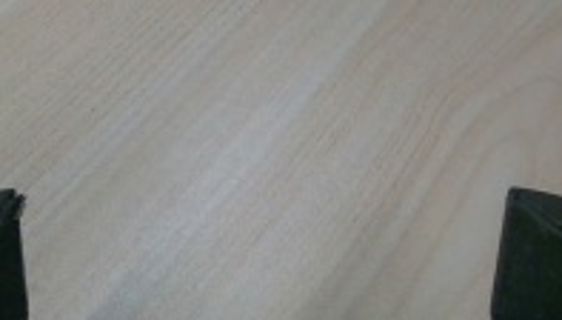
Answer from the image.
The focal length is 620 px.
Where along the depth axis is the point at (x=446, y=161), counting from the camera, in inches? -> 5.9 in
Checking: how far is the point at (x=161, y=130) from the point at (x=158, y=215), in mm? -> 23 mm
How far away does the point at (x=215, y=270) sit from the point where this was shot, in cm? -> 12.6 cm
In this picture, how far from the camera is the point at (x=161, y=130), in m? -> 0.145 m
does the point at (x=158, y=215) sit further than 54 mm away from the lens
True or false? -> True
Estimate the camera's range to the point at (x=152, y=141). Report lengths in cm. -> 14.2 cm
